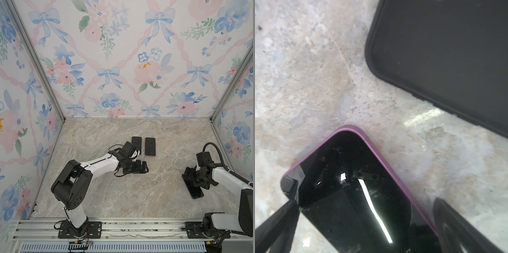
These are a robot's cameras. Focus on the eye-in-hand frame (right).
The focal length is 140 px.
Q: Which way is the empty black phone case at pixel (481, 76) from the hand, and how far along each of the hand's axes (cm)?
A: 5.9 to the right, 7.7 up, 1.2 forward
